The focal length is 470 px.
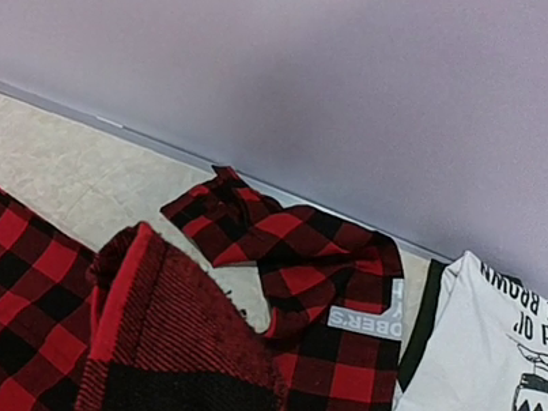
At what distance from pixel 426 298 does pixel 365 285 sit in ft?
0.222

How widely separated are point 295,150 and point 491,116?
8.46 inches

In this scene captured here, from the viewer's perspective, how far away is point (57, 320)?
40.7 cm

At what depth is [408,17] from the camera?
34.8cm

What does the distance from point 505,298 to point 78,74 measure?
1.939 ft

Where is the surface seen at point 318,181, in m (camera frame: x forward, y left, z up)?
(0.526, -0.051, 0.027)

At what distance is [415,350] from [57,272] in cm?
37.3

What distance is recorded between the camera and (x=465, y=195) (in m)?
0.449

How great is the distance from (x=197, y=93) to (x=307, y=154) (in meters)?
0.141

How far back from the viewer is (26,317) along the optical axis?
0.398 m

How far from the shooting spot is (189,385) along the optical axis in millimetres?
86

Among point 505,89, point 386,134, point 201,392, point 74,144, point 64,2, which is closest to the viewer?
point 201,392

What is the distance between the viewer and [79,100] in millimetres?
608

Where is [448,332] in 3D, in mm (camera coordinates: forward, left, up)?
(404, -164, -117)

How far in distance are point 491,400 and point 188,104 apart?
45.1 centimetres

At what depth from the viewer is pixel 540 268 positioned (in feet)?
1.538

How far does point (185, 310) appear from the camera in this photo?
97 mm

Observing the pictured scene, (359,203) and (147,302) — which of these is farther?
(359,203)

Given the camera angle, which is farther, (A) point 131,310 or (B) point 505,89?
(B) point 505,89

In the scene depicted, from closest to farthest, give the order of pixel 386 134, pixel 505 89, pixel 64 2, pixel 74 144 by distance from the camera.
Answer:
pixel 505 89, pixel 386 134, pixel 64 2, pixel 74 144

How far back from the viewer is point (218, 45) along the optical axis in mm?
447

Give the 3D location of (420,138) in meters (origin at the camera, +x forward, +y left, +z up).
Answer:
(0.427, -0.141, 0.063)
